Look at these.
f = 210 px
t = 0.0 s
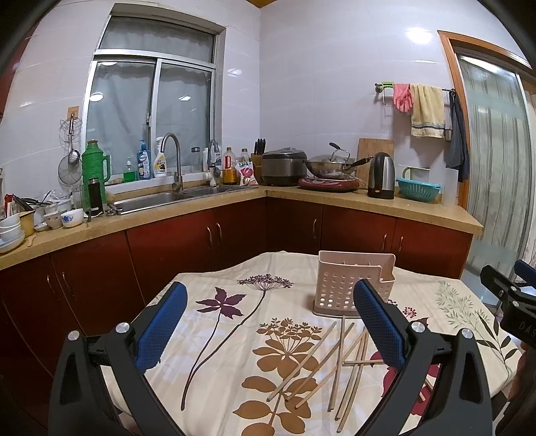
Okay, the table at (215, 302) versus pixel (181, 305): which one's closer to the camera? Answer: pixel (181, 305)
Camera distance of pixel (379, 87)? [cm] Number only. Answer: 98.4
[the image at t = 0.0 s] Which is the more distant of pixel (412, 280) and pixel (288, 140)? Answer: pixel (288, 140)
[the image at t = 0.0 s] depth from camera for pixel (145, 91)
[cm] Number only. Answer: 106.4
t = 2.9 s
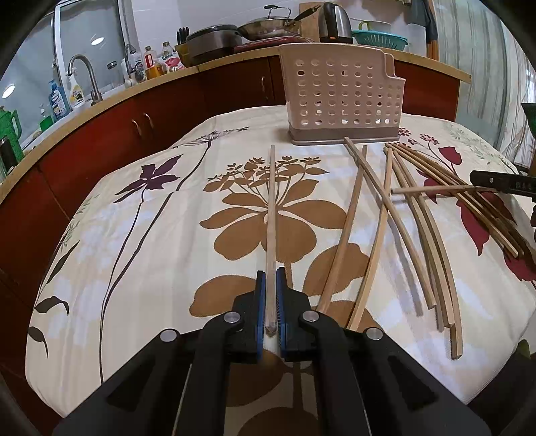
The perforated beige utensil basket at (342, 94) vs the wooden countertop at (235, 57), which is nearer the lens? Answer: perforated beige utensil basket
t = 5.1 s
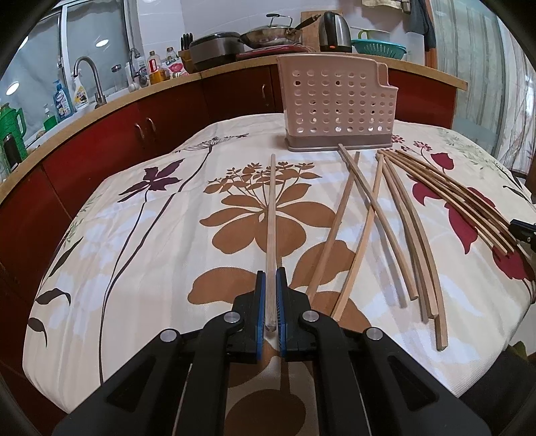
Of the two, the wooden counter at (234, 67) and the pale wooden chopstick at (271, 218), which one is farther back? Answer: wooden counter
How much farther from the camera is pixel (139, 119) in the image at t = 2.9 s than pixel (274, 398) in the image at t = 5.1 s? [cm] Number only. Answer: 46.8
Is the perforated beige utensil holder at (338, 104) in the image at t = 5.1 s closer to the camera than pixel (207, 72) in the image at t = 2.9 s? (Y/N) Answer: Y.
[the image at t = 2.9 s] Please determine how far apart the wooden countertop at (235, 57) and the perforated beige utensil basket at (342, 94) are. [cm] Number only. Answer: 70.5
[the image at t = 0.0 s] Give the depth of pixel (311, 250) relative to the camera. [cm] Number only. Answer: 106.7
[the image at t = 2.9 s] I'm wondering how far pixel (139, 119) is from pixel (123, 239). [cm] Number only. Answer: 61.9
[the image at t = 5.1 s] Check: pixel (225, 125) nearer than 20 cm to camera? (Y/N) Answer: N.
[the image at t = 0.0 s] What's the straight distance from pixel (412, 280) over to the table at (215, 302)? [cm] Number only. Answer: 63.8
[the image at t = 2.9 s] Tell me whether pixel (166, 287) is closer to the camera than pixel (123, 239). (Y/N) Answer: Y.
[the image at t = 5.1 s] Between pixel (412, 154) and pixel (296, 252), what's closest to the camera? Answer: pixel (296, 252)
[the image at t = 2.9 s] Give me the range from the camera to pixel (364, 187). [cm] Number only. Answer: 19.2
